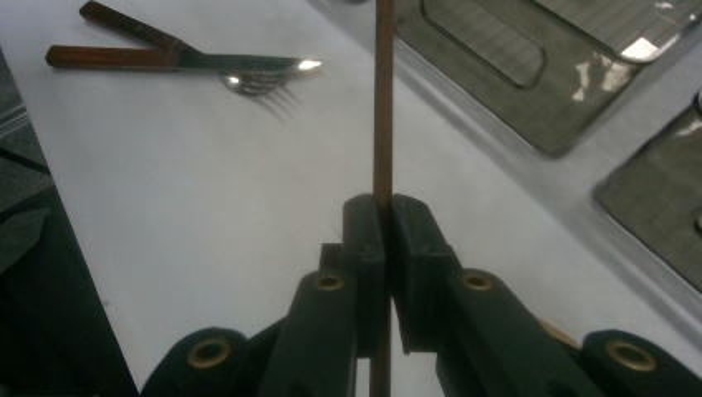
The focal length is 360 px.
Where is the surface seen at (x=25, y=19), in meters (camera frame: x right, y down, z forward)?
(-0.264, -0.147, 0.292)

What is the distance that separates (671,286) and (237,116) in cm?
26.1

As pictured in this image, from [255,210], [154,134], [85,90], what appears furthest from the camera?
[85,90]

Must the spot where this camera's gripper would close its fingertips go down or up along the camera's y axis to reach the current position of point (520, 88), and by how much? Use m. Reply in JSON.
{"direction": "up", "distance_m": 0.066}

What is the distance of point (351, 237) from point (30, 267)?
1.015 feet

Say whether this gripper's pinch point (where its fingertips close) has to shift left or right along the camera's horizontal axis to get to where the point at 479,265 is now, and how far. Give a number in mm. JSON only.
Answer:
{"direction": "right", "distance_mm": 58}

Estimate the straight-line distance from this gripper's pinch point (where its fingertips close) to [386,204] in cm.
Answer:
2.5

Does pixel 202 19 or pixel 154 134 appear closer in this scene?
pixel 154 134

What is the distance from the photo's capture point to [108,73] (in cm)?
26.2

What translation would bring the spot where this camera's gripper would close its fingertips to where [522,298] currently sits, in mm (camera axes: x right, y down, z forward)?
(77, 43, 67)

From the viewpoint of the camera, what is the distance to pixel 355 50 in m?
0.257

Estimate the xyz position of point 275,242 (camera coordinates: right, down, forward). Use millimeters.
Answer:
(-41, 24, 200)

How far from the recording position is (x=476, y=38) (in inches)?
7.77

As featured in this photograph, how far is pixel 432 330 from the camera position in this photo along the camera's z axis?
0.076m

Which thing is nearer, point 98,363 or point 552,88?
point 552,88

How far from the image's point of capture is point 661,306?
0.173 m

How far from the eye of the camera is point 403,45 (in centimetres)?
25.5

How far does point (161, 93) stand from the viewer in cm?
25.1

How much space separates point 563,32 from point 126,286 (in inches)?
9.74

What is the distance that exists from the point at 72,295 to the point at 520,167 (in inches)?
12.54

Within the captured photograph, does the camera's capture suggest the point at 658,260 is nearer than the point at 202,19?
Yes

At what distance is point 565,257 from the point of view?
186 millimetres

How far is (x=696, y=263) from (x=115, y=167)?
0.319 metres

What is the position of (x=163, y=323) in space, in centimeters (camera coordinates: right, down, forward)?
(-9.7, 6.4, 18.5)

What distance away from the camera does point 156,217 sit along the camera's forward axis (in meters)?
0.211

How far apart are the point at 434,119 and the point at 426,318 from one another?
0.570ft

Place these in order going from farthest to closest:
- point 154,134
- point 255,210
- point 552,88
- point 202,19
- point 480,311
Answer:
point 202,19
point 154,134
point 255,210
point 552,88
point 480,311
